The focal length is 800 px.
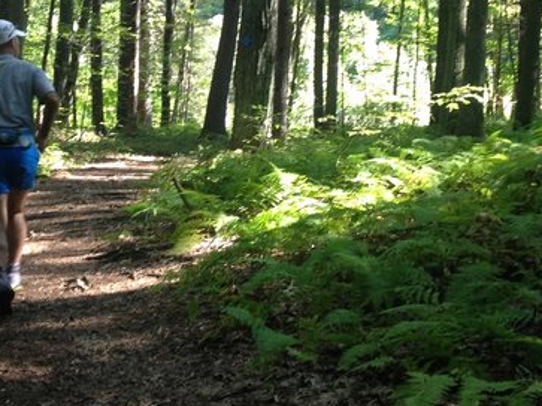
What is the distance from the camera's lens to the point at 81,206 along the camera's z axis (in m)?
11.4

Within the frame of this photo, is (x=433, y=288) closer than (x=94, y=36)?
Yes

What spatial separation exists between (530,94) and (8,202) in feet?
34.1

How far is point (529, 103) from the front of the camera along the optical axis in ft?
46.3

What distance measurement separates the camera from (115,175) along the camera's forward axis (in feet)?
50.2

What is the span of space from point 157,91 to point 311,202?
33782 millimetres

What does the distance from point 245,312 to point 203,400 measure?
0.80 meters

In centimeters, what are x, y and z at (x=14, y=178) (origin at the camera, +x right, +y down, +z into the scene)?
(-204, -19, 617)

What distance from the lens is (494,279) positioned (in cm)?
501

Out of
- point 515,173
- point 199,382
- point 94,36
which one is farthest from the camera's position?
point 94,36

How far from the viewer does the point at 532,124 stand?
13301 millimetres

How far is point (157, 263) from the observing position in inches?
306

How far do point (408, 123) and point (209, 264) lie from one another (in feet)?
45.9

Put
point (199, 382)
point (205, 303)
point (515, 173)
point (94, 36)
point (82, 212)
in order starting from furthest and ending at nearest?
point (94, 36)
point (82, 212)
point (515, 173)
point (205, 303)
point (199, 382)

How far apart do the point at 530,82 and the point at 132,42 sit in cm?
1498

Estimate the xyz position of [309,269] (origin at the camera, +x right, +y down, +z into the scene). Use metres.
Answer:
(0.27, 0.47, 5.74)

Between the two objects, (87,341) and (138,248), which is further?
(138,248)

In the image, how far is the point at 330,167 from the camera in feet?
31.7

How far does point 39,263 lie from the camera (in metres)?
8.07

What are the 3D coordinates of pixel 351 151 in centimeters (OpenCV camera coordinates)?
(112, -72, 1128)

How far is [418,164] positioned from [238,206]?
2.07 m

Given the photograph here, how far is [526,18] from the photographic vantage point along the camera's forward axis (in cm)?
1387

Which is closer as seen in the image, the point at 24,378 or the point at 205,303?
the point at 24,378
